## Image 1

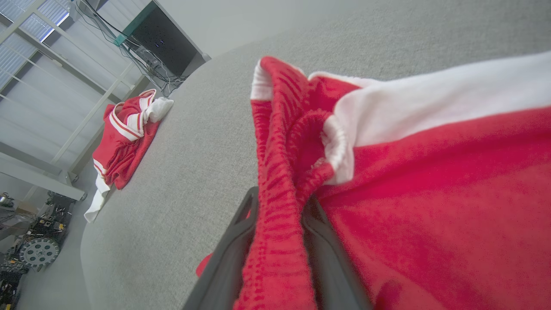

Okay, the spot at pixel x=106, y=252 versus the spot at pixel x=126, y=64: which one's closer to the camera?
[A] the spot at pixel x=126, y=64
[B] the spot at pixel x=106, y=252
[B]
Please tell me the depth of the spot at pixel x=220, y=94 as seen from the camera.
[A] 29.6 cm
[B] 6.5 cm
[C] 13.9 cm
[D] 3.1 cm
[A]
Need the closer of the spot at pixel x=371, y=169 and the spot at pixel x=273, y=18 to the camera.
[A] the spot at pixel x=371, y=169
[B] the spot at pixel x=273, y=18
[A]
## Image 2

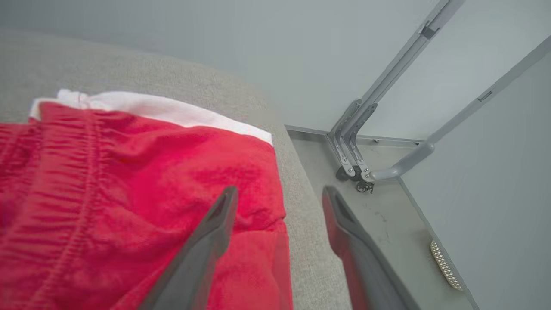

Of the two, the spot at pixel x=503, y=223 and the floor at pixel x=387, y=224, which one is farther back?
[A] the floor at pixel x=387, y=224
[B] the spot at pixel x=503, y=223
[A]
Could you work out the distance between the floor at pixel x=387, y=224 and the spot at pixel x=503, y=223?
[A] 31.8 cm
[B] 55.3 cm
[A]
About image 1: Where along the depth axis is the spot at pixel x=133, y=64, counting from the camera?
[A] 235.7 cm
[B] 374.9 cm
[A]
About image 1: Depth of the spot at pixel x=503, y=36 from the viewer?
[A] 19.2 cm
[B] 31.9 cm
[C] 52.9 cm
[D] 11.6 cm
[D]
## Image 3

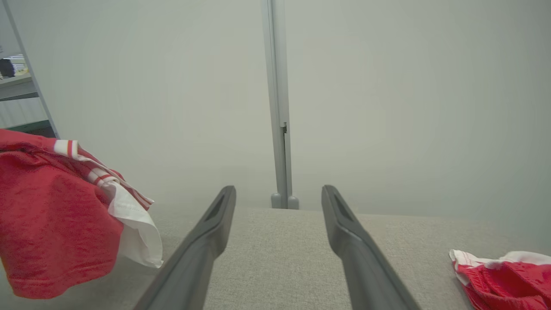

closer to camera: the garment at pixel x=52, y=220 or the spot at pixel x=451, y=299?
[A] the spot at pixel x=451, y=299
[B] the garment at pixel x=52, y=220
[B]
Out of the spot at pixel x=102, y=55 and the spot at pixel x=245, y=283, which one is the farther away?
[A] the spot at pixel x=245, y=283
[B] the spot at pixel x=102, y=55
[B]
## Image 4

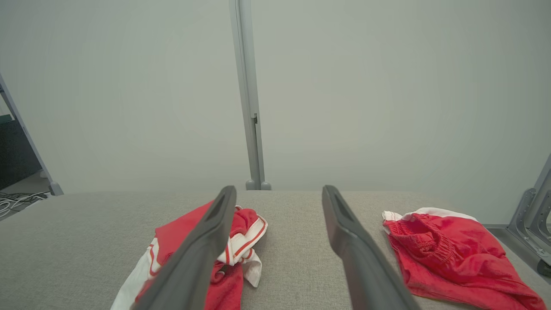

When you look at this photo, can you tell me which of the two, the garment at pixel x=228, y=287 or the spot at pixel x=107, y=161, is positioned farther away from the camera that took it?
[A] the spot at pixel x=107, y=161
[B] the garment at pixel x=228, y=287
[A]
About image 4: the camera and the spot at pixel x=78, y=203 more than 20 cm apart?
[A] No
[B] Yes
[B]
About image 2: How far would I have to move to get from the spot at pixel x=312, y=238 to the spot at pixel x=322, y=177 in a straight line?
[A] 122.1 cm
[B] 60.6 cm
[B]
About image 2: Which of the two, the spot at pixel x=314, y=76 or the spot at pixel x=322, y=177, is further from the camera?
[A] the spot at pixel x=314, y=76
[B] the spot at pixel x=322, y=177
[B]
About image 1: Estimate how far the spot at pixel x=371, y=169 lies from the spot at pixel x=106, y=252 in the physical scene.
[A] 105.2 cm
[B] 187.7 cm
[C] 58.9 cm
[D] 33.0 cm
[D]
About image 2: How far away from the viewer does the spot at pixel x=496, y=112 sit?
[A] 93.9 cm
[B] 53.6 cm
[B]
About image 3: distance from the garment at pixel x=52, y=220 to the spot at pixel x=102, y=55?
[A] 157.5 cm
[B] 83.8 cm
[B]
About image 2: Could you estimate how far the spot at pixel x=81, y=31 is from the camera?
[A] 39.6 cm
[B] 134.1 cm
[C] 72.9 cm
[A]
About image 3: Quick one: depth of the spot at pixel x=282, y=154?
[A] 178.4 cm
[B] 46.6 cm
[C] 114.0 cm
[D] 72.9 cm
[D]
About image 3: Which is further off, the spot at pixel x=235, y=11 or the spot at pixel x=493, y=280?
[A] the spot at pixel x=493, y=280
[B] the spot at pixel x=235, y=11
[B]
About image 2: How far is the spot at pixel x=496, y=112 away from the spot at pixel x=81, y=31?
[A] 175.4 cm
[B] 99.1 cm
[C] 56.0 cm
[B]
